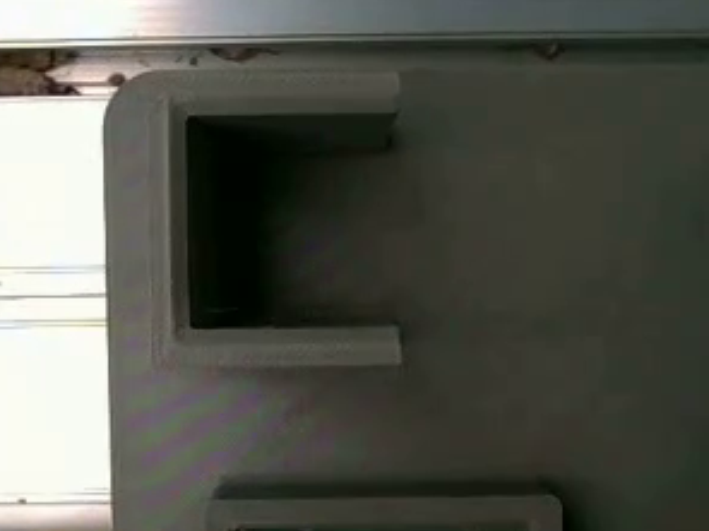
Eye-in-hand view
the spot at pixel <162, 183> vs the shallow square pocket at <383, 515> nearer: spot at pixel <162, 183>
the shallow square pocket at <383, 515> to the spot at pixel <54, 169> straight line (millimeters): 83
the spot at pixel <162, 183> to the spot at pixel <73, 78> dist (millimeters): 57
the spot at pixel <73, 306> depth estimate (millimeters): 168
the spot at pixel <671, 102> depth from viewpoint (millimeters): 165
